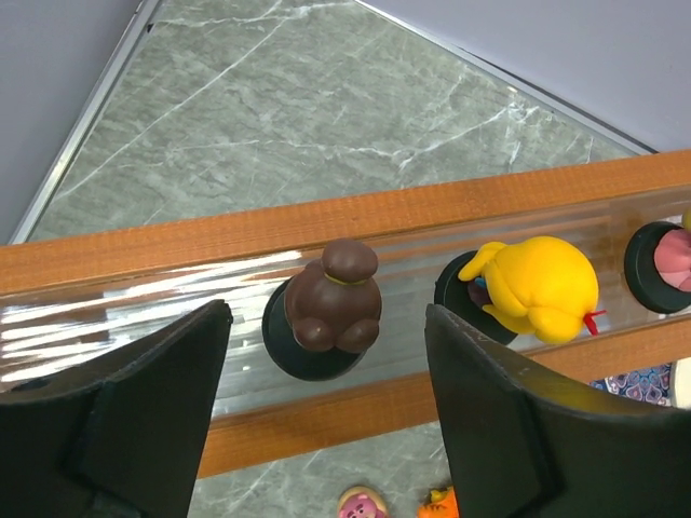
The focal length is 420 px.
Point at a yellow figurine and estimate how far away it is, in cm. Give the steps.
Pixel: (541, 281)
Edges: (524, 242), (535, 335)
Size in pixels = √((535 - 524)² + (335 - 242)²) = 94 px
True size ≈ 3.2 cm
Depth = focal length × true size / size in pixels = 420 × 3.2 / 94 = 14.3 cm
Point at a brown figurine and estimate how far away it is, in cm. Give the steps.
Pixel: (332, 297)
Edges: (333, 242), (333, 346)
Size in pixels = 346 - 242 = 104 px
True size ≈ 3.3 cm
Depth = focal length × true size / size in pixels = 420 × 3.3 / 104 = 13.3 cm
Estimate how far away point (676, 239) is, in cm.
20.1
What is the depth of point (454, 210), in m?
0.194
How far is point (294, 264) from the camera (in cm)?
18.3
